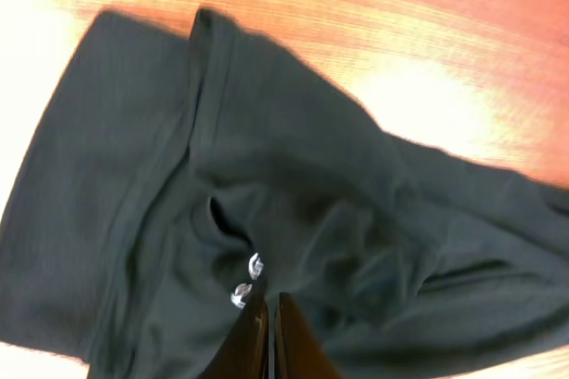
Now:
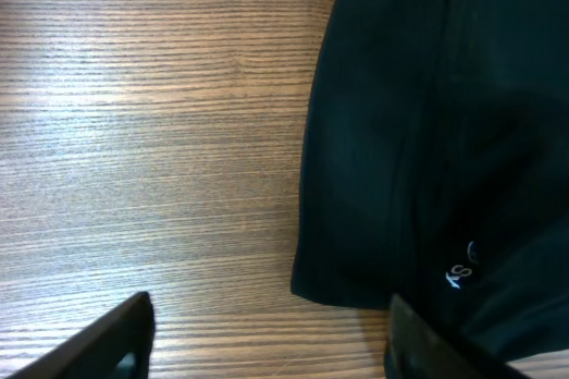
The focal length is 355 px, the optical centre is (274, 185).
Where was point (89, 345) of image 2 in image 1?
on the gripper
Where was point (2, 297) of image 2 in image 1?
out of view
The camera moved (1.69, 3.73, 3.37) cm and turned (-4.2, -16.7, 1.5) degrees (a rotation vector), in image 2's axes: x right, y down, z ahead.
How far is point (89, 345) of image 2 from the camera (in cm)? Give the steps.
In image 1: it moves with the camera, so can't triangulate
Depth ≈ 6.4 cm
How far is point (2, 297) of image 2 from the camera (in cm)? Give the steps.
In image 1: out of view, so can't triangulate
Depth ≈ 19.6 cm
